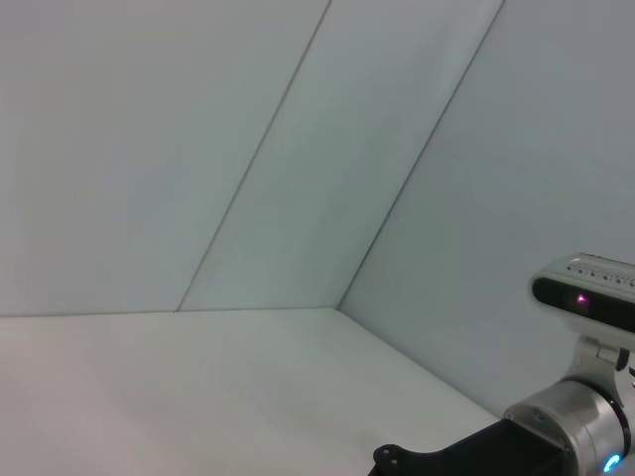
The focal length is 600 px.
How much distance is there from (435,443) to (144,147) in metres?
0.417

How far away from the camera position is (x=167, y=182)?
19.97 inches

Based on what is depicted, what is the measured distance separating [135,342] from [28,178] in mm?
173

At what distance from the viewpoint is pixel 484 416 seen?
0.806 m

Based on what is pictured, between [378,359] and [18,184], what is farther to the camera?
[378,359]

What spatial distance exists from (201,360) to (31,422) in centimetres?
19.6

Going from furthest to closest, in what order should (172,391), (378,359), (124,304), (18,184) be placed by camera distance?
(378,359) → (124,304) → (172,391) → (18,184)

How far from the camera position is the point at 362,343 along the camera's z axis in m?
0.833

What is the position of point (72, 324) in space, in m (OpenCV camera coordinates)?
(-0.191, 0.067, 0.490)

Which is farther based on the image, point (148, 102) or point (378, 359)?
point (378, 359)

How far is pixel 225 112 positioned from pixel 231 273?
19.7cm

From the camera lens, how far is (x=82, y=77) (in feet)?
1.308

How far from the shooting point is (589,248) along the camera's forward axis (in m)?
0.802

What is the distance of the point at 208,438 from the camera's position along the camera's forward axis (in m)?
0.434

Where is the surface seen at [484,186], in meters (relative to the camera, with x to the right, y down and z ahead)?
(0.245, -0.077, 0.859)

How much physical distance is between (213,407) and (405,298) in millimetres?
470

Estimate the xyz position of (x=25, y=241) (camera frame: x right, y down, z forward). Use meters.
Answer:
(-0.200, 0.000, 0.427)

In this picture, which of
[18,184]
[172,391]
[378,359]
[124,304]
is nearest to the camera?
[18,184]

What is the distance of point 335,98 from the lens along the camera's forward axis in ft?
2.109

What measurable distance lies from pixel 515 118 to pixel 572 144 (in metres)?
0.084

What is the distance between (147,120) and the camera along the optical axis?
457 millimetres

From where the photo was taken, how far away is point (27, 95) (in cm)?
37.5

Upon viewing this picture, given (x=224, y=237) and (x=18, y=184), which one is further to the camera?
(x=224, y=237)
